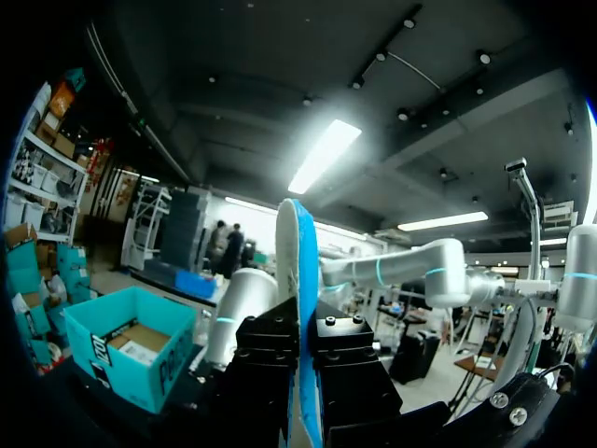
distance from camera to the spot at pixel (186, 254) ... 62.4 in
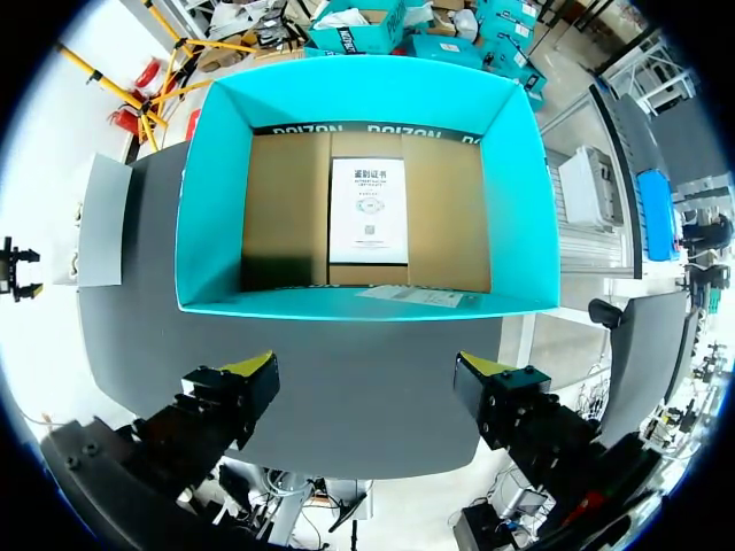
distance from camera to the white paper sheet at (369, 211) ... 13.7 in
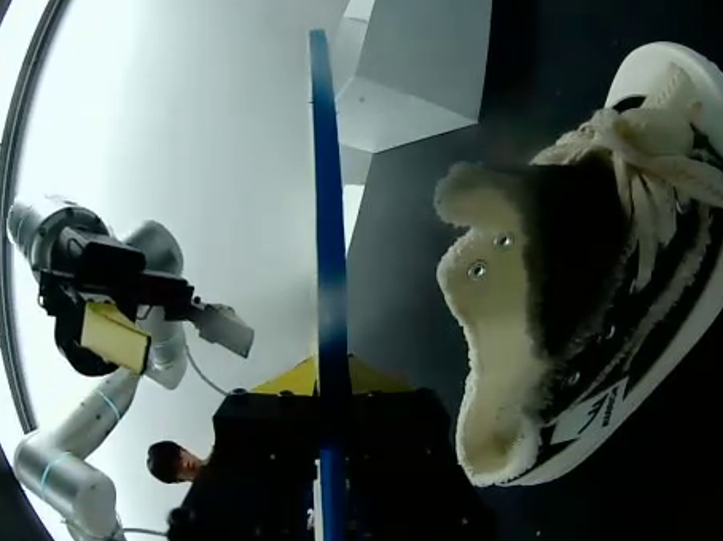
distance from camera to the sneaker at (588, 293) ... 3.2 in
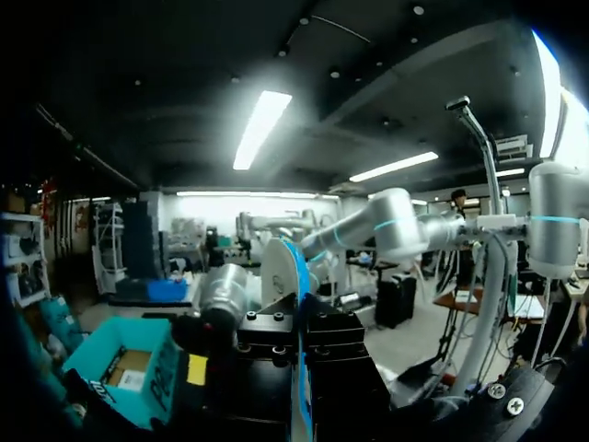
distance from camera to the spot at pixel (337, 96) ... 77.8 in
